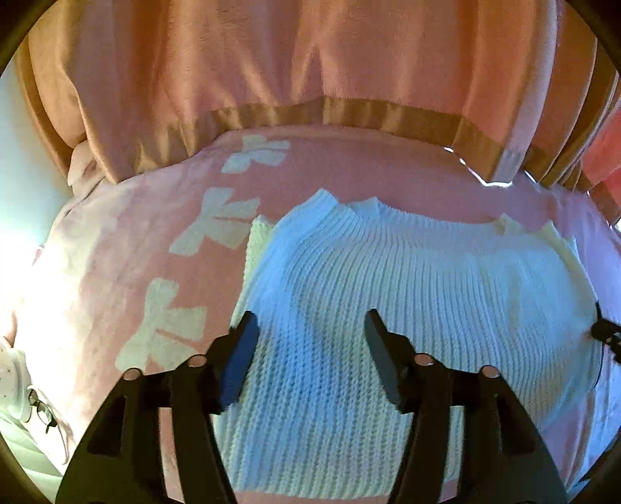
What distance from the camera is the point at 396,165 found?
29.9 cm

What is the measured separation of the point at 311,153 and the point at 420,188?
15.6 centimetres

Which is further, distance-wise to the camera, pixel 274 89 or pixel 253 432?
pixel 274 89

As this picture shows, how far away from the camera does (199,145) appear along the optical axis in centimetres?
33.2

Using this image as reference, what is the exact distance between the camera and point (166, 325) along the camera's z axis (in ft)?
0.55

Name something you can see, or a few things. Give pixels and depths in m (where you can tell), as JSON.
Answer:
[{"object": "white ribbed knit garment", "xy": [388, 295], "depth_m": 0.160}, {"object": "pink blanket", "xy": [101, 264]}, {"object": "tan band", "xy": [349, 113]}]

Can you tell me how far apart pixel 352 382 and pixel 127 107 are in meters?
0.45

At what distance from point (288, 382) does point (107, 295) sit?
0.726 feet

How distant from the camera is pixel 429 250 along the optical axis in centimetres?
19.1

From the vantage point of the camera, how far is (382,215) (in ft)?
0.74

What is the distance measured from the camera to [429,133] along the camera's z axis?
332 mm

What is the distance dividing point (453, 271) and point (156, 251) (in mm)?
292

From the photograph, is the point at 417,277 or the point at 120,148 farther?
the point at 120,148

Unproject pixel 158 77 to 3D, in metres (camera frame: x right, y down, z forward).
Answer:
(-0.224, -0.265, 0.229)

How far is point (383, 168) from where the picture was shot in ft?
0.97

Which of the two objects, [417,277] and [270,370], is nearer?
[270,370]

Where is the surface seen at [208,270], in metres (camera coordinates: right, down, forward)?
(-0.089, 0.015, 0.201)

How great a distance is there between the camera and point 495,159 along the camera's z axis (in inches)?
10.62
